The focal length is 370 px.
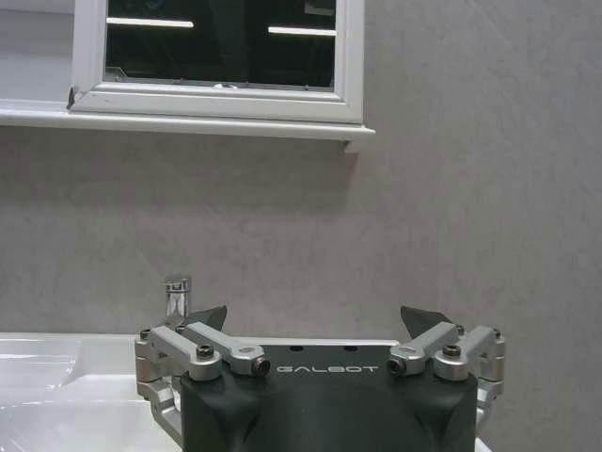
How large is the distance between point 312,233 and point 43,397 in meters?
0.515

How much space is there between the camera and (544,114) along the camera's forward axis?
73.2 cm

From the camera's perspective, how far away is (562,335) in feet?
2.366

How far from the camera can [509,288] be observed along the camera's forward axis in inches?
28.32

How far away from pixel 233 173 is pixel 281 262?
19.2 centimetres

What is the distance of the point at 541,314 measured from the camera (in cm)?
72.1

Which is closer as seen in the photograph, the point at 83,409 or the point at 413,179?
the point at 83,409

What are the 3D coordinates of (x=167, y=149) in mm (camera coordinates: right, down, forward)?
(-243, -151, 694)

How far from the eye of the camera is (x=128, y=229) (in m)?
0.686

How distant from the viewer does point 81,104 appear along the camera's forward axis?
22.74 inches

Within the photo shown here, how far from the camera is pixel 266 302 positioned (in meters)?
0.696

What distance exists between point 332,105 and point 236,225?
0.278 metres

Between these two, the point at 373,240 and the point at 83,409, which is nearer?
the point at 83,409

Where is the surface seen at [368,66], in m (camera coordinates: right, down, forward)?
(0.143, -0.321, 0.718)

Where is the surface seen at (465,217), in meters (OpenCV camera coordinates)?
(0.334, -0.021, 0.719)

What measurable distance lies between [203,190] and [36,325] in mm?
398

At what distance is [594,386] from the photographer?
0.721 meters

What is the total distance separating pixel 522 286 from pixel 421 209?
255 millimetres

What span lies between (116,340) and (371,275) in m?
0.485

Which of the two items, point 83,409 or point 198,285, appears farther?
point 198,285

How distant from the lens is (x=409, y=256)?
0.712 m
